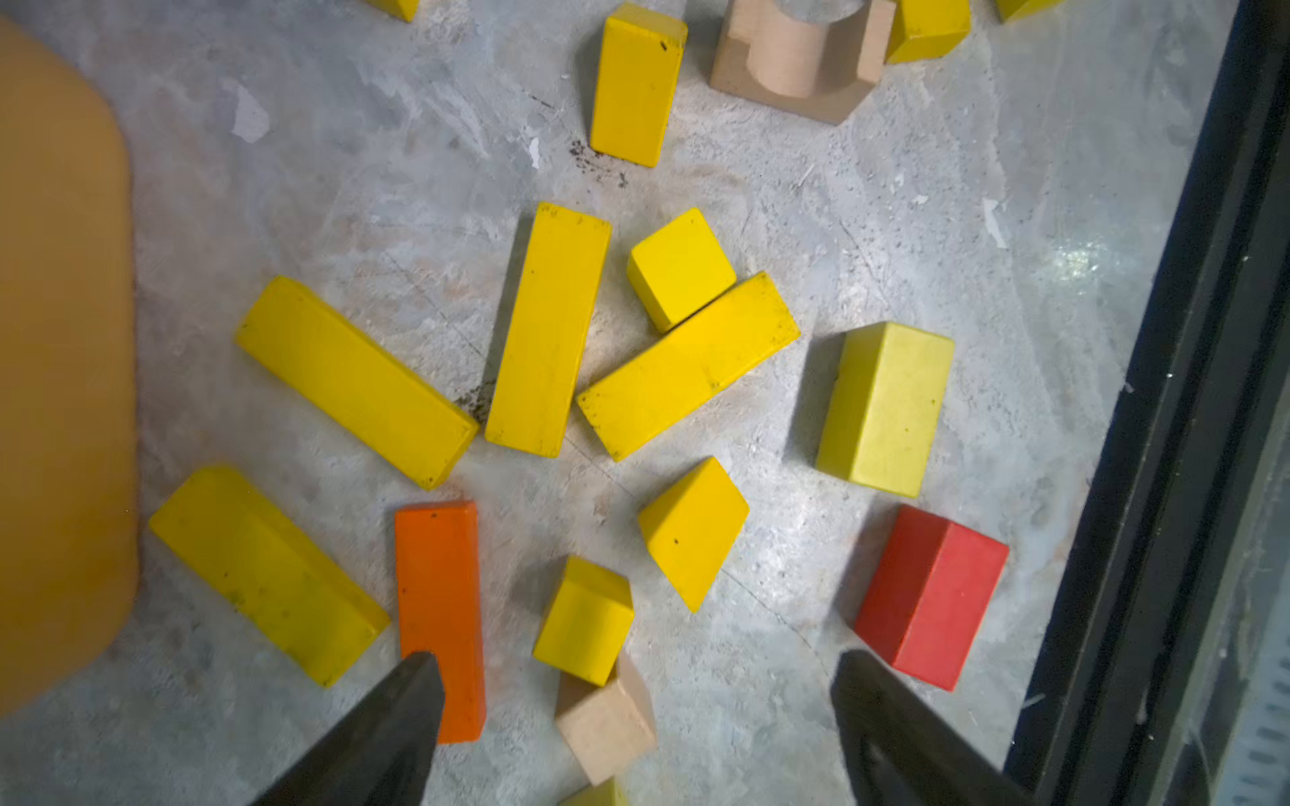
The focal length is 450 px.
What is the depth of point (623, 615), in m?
0.168
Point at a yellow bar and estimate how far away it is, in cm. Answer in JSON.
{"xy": [297, 337], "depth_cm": 17.0}
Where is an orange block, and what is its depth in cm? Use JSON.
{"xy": [437, 532], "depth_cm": 17.7}
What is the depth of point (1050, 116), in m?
0.200
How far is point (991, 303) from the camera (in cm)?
20.3
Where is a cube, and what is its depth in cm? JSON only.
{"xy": [938, 572], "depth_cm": 17.5}
